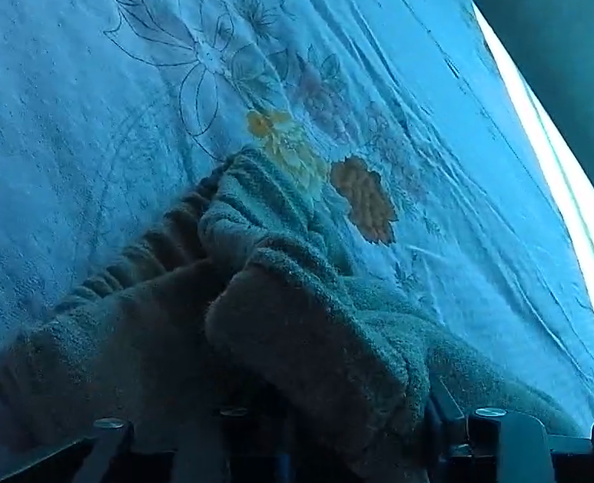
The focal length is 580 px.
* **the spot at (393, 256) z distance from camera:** 0.349 m
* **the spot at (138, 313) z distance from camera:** 0.154 m
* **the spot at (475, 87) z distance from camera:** 0.714 m
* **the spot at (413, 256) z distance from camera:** 0.366 m
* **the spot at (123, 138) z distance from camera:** 0.218 m
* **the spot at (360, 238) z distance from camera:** 0.331 m
